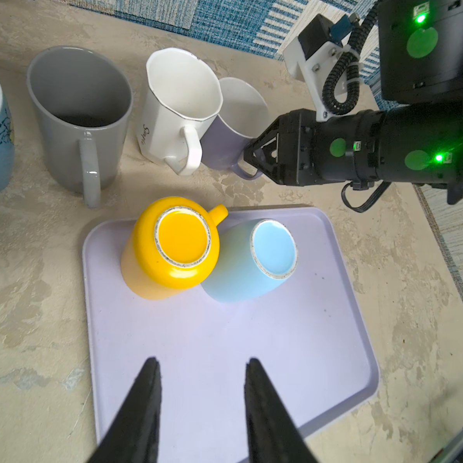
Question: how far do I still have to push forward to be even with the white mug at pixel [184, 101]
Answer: around 285 mm

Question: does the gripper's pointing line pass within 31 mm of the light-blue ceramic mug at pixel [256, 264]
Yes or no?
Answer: no

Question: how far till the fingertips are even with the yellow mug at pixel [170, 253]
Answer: around 122 mm

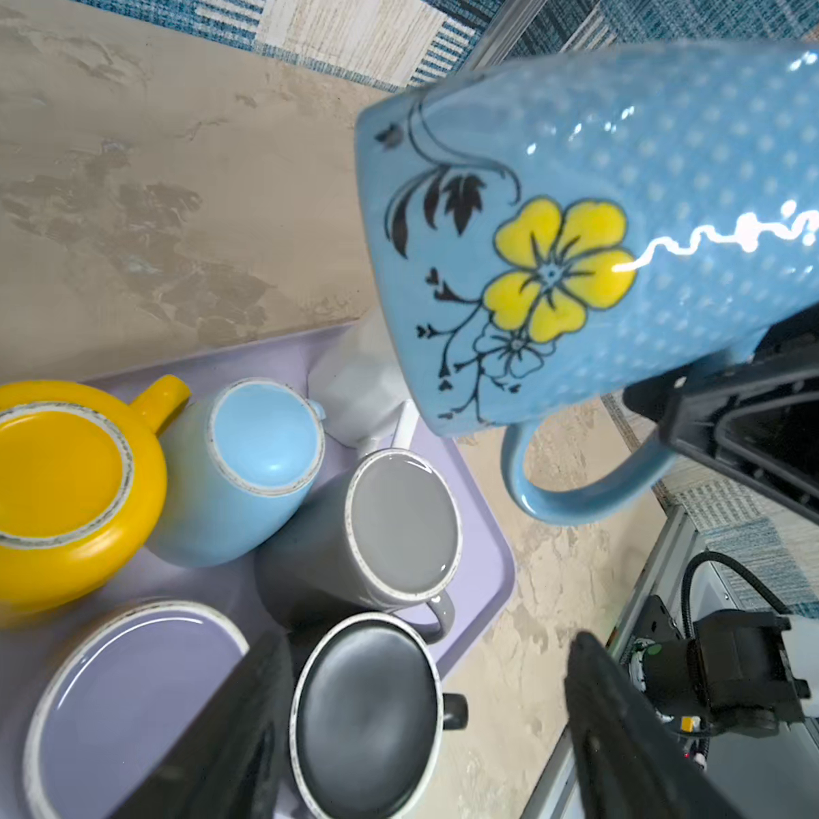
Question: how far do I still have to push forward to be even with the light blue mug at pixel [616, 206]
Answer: around 28 mm

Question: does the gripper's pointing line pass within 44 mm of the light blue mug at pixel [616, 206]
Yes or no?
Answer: no

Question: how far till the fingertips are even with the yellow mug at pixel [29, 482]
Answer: around 74 mm

